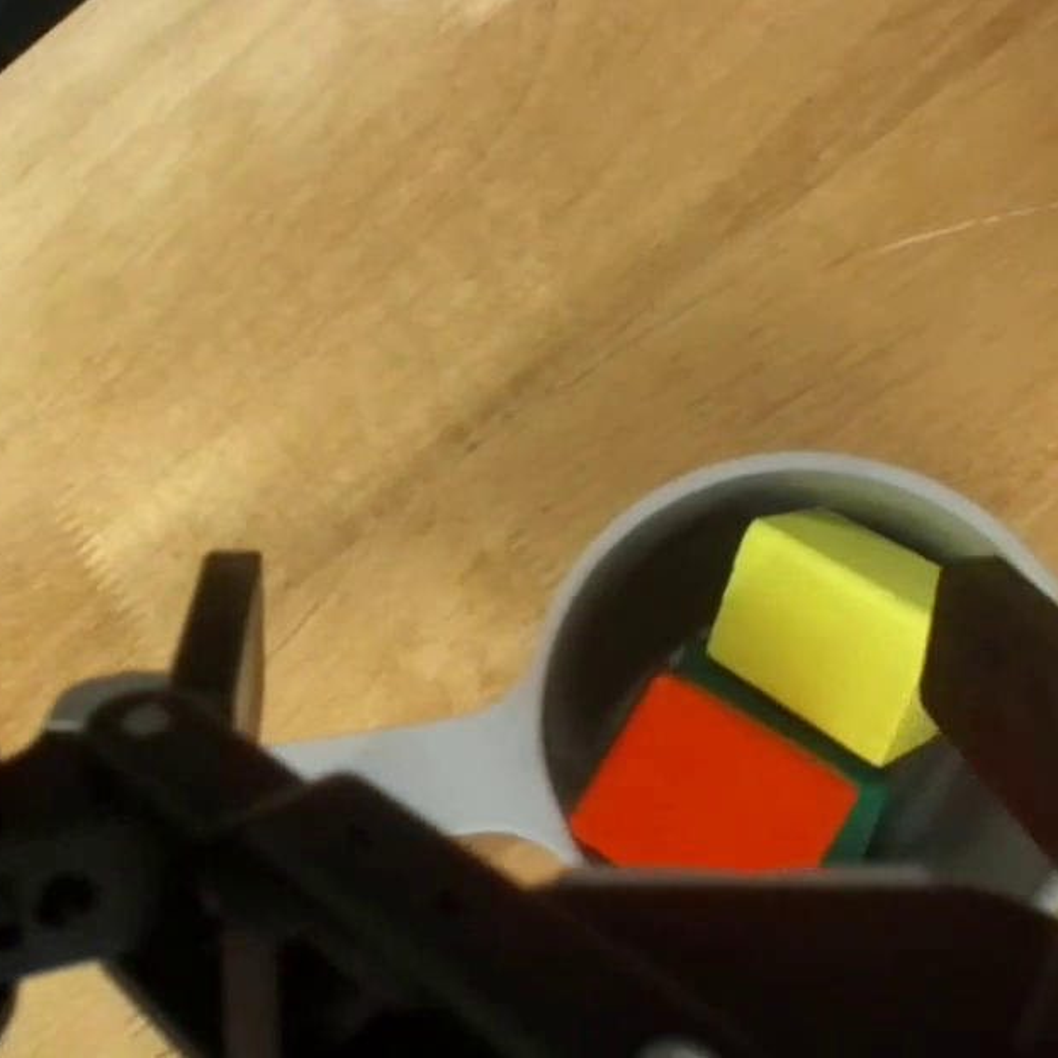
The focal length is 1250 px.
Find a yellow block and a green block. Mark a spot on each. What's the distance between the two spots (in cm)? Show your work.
Yellow block: pixel (819, 635), depth: about 20.2 cm
Green block: pixel (698, 669), depth: about 22.3 cm
Gap across the image: about 1.7 cm
Depth gap = 22.3 - 20.2 = 2.1 cm
Total distance = sqrt(gap across the image^2 + depth gap^2) = sqrt(1.7^2 + 2.1^2) = 2.7 cm
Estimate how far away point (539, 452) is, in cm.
26.8
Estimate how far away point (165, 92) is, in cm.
29.8
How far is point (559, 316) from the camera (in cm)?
27.1
